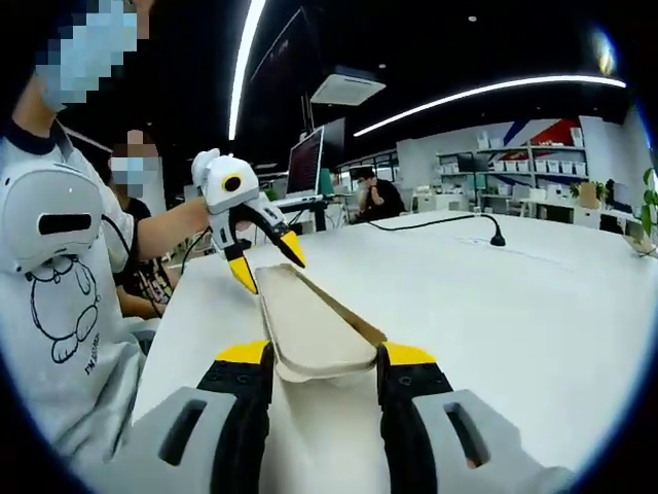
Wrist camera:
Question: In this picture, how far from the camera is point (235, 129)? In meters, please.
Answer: 3.812 m

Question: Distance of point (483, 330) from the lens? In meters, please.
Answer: 0.142 m

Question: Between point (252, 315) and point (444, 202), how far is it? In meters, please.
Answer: 3.617 m

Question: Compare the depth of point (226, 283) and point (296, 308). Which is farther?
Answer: point (226, 283)

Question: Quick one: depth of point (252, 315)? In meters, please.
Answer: 0.229 m

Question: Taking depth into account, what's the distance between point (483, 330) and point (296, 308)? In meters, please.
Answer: 0.163 m

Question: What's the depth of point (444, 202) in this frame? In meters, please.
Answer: 3.127 m

